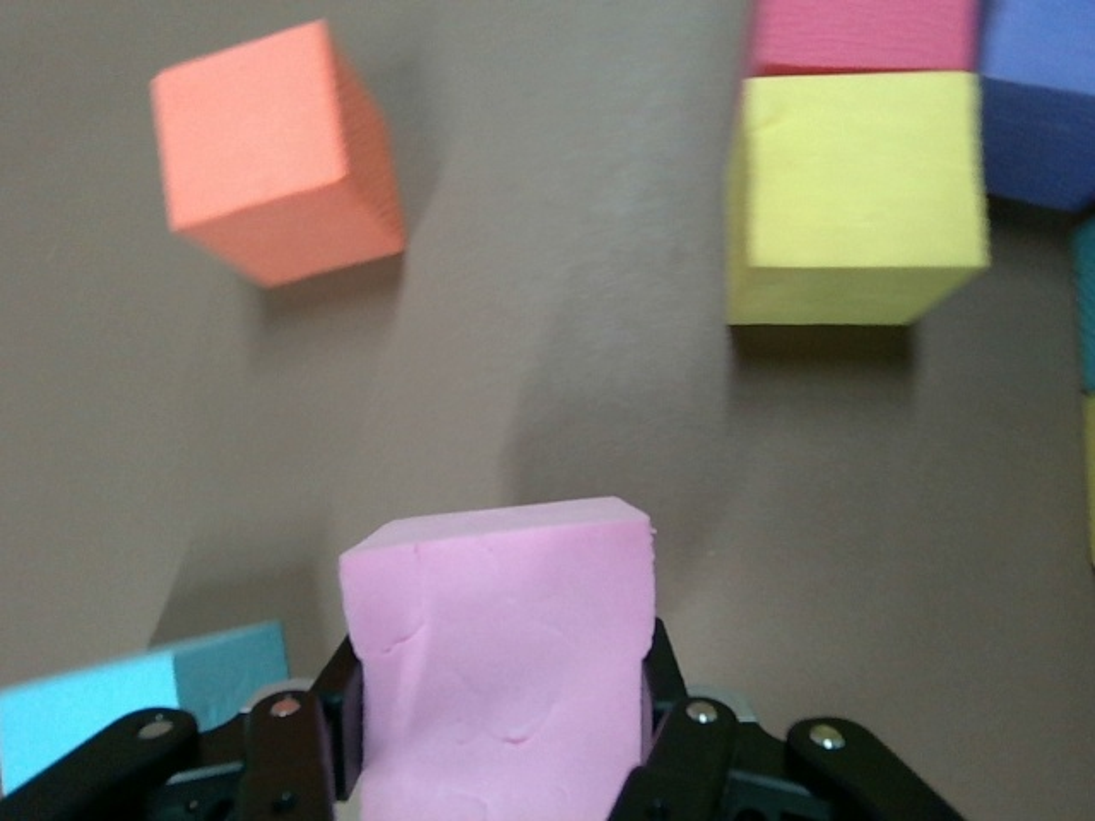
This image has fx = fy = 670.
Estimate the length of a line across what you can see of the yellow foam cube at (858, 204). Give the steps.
Physical size ≈ 8.0 cm
Edges: (858, 76), (858, 324)
Apparent size = 324 - 76 = 248 px
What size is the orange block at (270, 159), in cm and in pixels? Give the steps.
Physical size ≈ 8.6 cm
Edges: (164, 187), (385, 129)
Apparent size = √((385 - 164)² + (187 - 129)²) = 228 px
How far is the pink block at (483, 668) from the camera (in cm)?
13.3
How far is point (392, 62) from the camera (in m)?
0.284
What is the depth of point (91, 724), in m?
0.195
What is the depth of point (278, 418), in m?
0.268
